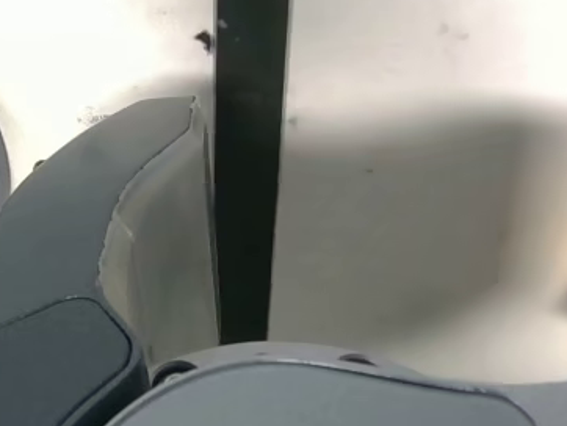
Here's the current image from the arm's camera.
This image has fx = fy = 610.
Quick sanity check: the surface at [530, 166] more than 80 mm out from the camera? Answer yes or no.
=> yes
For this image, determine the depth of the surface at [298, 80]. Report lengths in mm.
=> 169
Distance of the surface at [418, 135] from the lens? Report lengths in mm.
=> 179
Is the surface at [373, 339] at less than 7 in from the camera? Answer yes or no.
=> no
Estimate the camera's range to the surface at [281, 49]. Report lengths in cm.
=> 16.5
